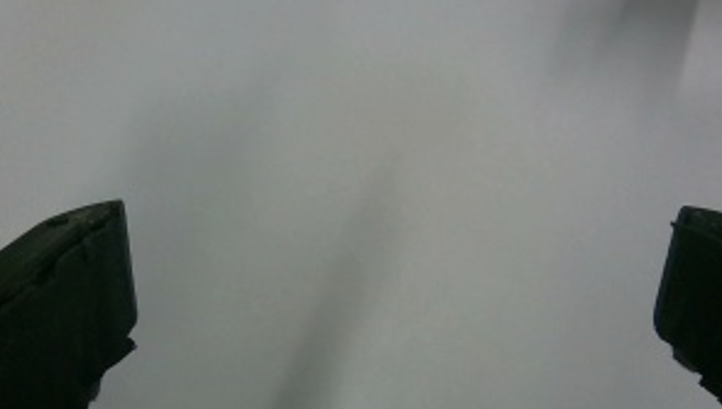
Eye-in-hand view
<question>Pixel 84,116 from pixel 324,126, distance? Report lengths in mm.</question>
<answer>114 mm</answer>
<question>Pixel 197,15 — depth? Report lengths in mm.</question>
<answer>273 mm</answer>
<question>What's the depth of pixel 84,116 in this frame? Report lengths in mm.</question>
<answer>248 mm</answer>
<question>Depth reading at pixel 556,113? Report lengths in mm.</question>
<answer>274 mm</answer>
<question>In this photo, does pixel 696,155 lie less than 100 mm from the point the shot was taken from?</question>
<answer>nope</answer>
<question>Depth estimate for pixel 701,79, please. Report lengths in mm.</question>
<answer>288 mm</answer>
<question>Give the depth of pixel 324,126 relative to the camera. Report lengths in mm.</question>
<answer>259 mm</answer>
